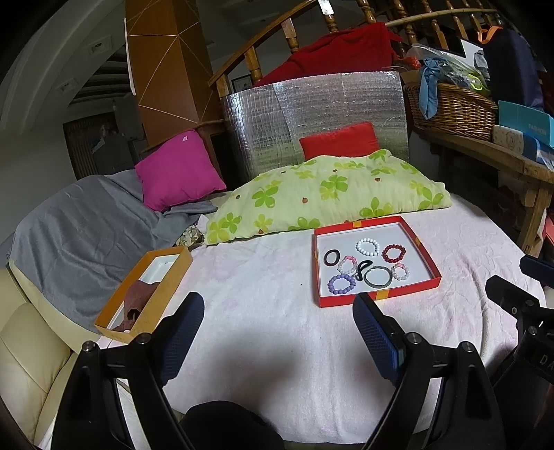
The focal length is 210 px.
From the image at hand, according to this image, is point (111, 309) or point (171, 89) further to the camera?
point (171, 89)

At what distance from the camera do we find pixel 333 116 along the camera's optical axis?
3.231ft

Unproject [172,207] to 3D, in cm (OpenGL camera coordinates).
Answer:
(-47.0, 13.8, -86.7)

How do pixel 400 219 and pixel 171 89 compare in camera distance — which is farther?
pixel 171 89

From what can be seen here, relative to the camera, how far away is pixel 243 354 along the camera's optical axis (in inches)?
13.77

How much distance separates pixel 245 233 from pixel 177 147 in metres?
0.581

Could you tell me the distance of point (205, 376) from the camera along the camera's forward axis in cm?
32.1

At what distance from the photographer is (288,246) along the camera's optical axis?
0.611m

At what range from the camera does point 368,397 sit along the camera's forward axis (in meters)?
0.231

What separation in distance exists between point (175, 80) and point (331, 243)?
3.587ft

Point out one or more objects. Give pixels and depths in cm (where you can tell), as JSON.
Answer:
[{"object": "purple bead bracelet", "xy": [342, 283]}, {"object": "white bead bracelet", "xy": [367, 246]}, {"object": "orange box", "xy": [180, 266], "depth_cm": 60.5}, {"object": "pink towel-covered table", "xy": [277, 346], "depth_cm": 35.1}, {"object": "green-flowered pillow", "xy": [329, 194], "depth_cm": 64.7}, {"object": "red tray", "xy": [426, 258], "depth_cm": 39.8}]

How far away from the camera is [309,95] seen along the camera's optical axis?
0.937 metres

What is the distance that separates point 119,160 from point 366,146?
4590mm

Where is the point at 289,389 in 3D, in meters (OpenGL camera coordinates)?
(0.021, -0.244, -0.280)

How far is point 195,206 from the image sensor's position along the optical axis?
0.886 meters

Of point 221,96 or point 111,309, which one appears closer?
point 111,309

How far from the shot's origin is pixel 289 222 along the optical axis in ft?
2.180

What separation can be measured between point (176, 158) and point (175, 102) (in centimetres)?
34.3
